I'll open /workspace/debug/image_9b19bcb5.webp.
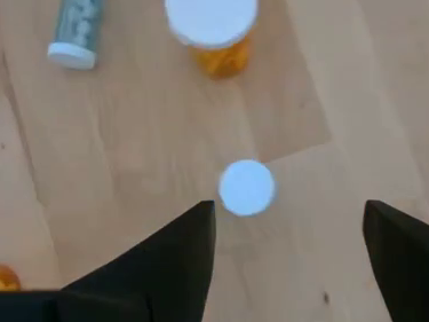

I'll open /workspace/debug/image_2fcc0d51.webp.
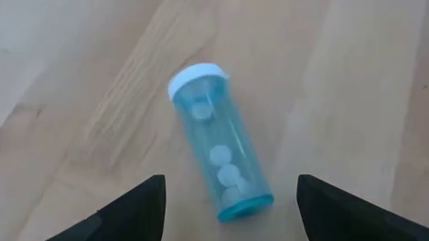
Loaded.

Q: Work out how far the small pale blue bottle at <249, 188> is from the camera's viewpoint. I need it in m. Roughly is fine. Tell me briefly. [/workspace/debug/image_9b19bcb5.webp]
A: Close to 0.17 metres.
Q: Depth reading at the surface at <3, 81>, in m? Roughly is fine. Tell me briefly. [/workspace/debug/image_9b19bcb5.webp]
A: Maybe 0.25 metres.
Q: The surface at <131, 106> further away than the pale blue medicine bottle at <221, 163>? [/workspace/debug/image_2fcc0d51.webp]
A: yes
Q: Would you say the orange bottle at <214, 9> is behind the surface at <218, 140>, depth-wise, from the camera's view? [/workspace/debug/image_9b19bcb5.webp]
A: no
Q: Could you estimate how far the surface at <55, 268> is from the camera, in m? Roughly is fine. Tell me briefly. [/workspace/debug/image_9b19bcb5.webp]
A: Maybe 0.24 metres.
